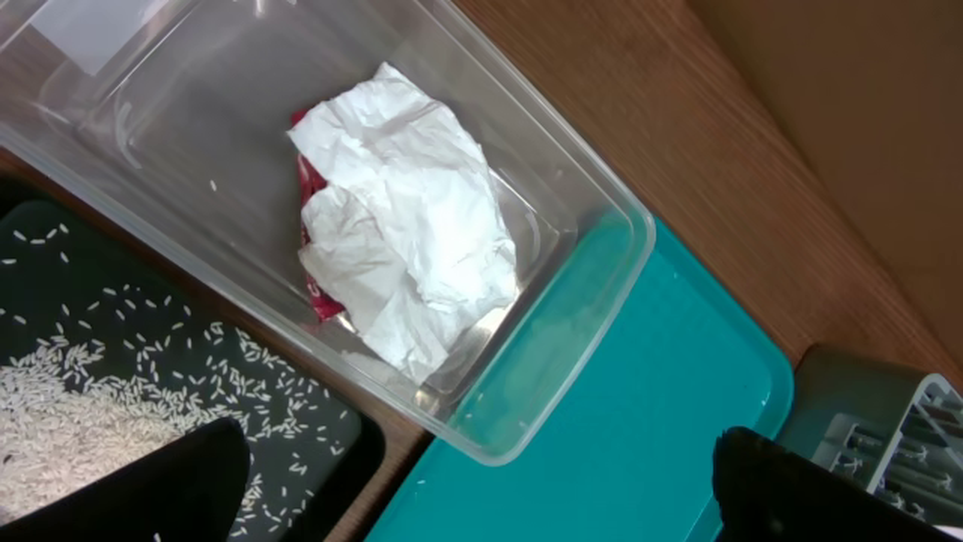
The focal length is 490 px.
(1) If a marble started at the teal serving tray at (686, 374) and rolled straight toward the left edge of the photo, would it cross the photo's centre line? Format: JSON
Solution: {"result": "yes"}
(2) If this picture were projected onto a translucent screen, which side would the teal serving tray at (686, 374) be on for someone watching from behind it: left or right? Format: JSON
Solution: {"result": "left"}
